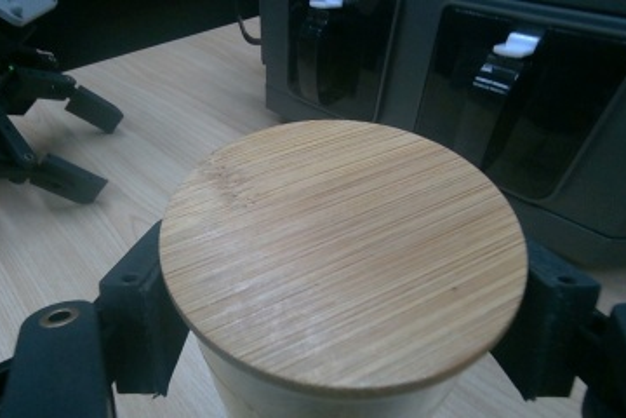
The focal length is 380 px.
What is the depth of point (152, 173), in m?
0.258
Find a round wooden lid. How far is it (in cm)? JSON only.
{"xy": [343, 256], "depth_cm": 6.7}
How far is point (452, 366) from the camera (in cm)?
5.3
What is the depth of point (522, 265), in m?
0.066
